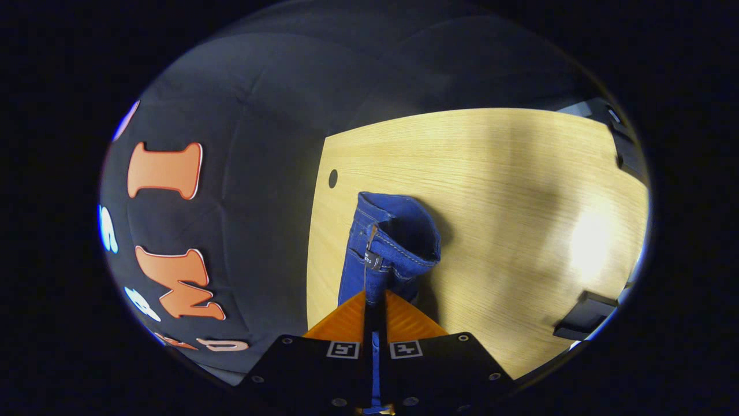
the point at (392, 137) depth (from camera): 31.5 centimeters
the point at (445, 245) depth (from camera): 22.3 centimeters
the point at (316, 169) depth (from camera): 62.0 centimeters
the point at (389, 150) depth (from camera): 31.9 centimeters
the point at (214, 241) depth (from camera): 42.5 centimeters
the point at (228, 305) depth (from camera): 47.6 centimeters
